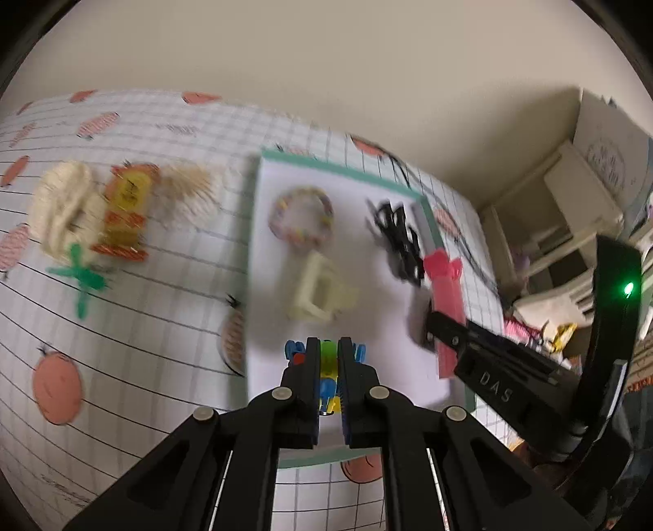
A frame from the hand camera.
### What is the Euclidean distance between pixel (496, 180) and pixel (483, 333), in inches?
18.7 inches.

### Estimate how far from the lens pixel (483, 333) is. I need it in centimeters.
16.3 centimeters.

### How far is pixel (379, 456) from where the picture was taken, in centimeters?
18.6 centimeters.

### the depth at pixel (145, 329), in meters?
0.157 meters.

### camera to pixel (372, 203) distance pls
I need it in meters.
0.307 meters.

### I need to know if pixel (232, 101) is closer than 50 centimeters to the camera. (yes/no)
Yes.

